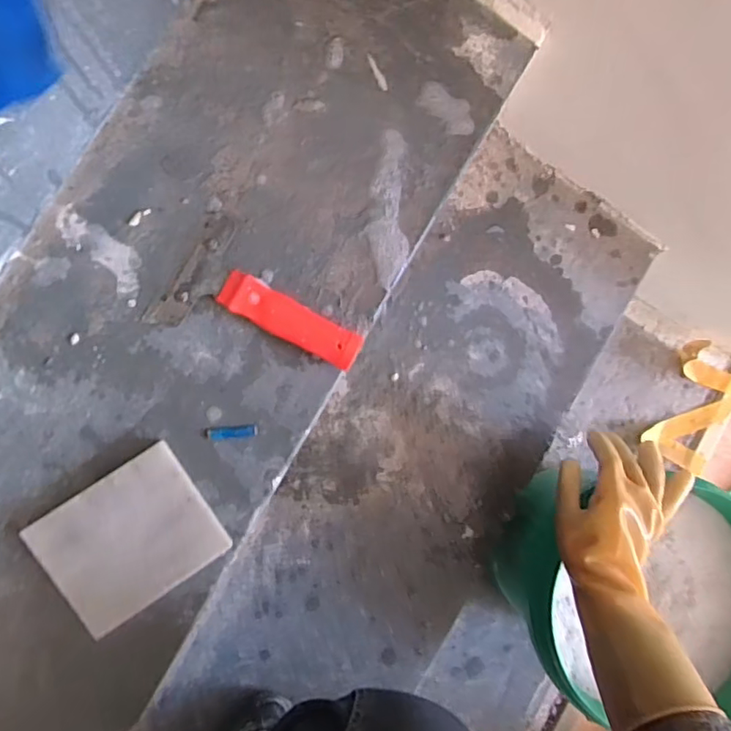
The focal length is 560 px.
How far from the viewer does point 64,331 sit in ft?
1.426

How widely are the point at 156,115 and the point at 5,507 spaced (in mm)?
327

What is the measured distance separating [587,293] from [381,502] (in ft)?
1.168

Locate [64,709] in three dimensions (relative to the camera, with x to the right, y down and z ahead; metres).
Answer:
(-0.233, 0.266, 0.434)

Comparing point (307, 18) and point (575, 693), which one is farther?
point (575, 693)

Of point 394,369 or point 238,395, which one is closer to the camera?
point 238,395

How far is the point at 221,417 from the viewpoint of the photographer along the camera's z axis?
0.451 metres

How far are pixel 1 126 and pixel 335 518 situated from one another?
1.552 ft

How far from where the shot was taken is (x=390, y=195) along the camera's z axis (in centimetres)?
47.1

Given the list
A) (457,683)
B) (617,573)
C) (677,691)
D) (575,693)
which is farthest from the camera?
(457,683)

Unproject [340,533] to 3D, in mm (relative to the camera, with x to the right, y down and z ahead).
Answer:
(-29, 191, 638)

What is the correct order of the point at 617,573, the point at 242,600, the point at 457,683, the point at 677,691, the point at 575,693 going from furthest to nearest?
1. the point at 457,683
2. the point at 242,600
3. the point at 575,693
4. the point at 617,573
5. the point at 677,691

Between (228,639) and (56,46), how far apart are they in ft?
1.866

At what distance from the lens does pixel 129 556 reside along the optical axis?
0.428m

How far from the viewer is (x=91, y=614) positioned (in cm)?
42.6

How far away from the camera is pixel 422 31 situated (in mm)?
477

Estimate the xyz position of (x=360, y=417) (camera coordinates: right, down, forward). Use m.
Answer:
(-0.005, 0.059, 0.640)

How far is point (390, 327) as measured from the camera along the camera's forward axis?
644 mm

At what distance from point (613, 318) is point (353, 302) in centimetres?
37.7

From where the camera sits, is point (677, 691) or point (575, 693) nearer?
point (677, 691)

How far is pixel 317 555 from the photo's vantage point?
631 millimetres

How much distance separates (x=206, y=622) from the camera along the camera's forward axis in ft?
2.019

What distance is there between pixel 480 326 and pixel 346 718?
1.457 feet
